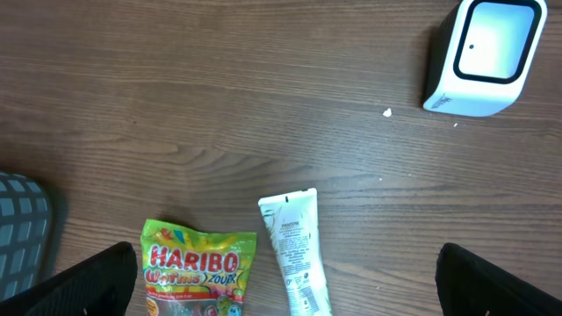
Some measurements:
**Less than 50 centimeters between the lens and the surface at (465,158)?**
Yes.

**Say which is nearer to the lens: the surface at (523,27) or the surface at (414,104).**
The surface at (523,27).

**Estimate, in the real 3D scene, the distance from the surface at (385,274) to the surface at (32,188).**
46 centimeters.

